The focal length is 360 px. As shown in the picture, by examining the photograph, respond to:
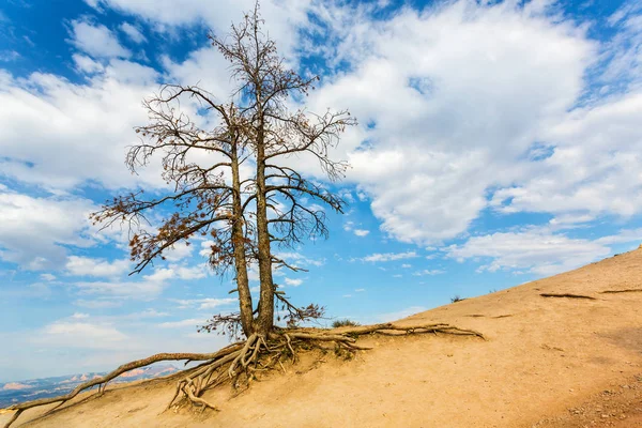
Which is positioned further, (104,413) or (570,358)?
(104,413)

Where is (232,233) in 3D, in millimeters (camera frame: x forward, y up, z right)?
(12258, -681, -3036)

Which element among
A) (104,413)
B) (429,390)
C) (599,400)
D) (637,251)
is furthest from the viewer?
(637,251)

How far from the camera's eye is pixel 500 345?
10.0m

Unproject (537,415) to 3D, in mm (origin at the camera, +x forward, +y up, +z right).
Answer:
(6668, -3774, 4054)

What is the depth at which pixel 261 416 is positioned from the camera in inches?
324

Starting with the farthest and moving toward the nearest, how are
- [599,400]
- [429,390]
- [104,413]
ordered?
[104,413], [429,390], [599,400]

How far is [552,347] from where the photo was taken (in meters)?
9.43

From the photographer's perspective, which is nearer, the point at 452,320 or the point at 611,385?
the point at 611,385

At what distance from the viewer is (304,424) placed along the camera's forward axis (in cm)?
761

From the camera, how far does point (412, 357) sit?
395 inches

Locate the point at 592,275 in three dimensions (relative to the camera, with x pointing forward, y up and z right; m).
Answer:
(14.52, -2.51, 11.05)

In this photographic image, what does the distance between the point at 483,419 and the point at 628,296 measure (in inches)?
342

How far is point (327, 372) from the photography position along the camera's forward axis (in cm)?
975

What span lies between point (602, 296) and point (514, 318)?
326 centimetres

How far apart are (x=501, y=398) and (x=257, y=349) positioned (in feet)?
21.4

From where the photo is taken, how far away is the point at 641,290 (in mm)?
12055

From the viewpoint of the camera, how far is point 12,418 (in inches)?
413

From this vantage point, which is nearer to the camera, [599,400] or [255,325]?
[599,400]

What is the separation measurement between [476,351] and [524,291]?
244 inches

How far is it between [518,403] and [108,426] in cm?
1004

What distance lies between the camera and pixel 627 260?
15.7m

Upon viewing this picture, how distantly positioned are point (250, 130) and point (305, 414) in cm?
924
